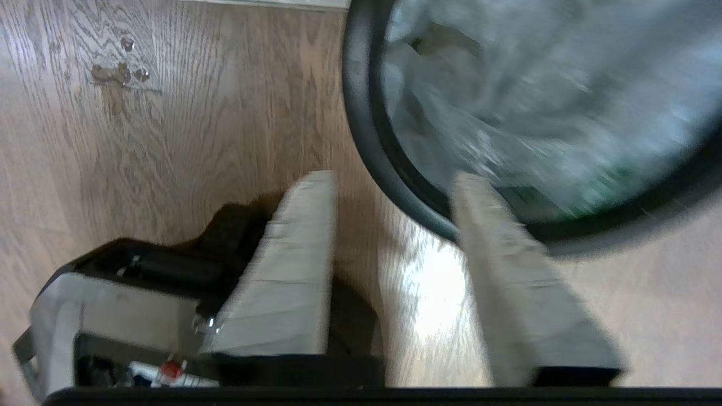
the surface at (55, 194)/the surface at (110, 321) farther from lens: The surface at (55, 194).
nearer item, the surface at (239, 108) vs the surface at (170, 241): The surface at (239, 108).
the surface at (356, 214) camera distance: 587 mm.
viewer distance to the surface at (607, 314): 575 mm.
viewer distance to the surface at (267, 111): 546 mm.
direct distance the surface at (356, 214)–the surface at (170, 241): 367 mm.
